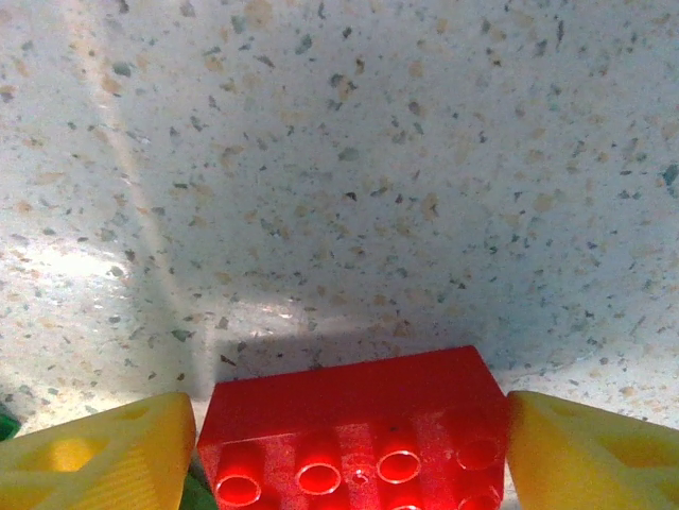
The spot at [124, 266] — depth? 86 millimeters
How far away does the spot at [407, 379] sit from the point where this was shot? 92 millimeters
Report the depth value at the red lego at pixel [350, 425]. 84 millimeters
